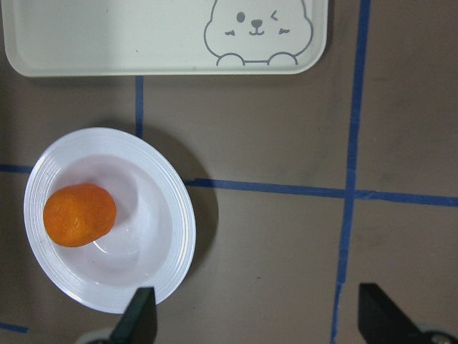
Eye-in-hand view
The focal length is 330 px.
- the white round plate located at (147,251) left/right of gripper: left
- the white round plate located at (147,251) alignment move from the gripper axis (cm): left by 11.5, down by 6.1
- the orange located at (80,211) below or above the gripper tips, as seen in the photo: above
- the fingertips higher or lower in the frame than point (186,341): higher
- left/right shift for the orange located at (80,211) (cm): left by 16.9
